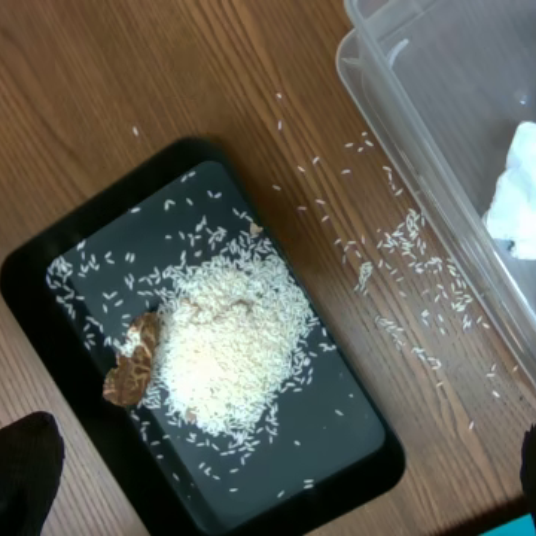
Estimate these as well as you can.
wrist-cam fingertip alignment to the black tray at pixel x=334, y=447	29 millimetres to the right, then 205 millimetres down
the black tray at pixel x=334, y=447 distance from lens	360 millimetres
